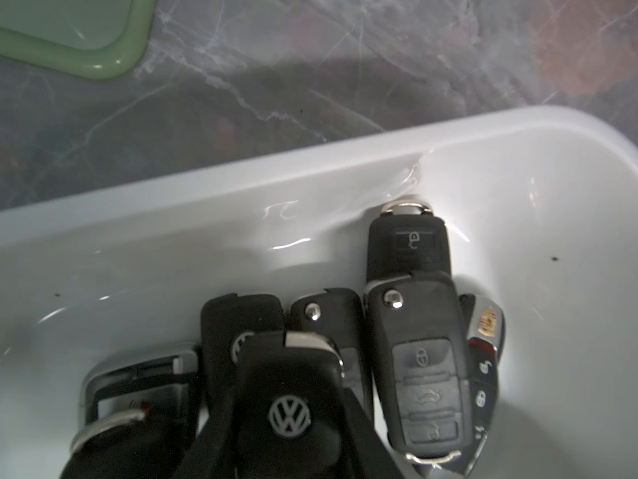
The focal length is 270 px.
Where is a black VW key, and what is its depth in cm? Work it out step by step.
Pixel: (287, 406)
Edges: (236, 409), (343, 409)
Apparent span = 343 - 236 = 107 px
Real span: about 2.9 cm
Distance = focal length * real span / apparent span = 270 * 2.9 / 107 = 7.3 cm
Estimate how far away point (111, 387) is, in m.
0.09
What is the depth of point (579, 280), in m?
0.10
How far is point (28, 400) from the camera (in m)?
0.10
